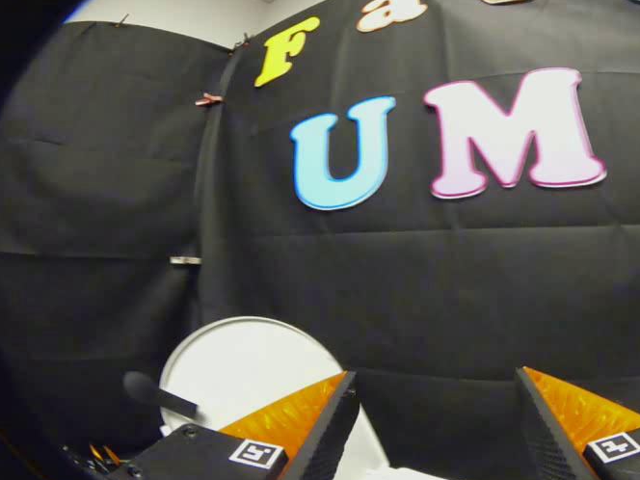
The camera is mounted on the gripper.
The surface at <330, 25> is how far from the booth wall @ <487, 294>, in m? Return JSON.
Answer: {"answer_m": 1.212}
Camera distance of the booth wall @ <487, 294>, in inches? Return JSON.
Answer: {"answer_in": 21.7}
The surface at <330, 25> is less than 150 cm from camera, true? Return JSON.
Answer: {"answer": true}
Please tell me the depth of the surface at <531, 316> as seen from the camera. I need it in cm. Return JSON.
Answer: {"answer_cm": 48.8}
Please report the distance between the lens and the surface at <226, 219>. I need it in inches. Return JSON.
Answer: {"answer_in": 45.9}
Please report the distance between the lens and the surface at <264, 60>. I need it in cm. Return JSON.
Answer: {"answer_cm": 120.3}
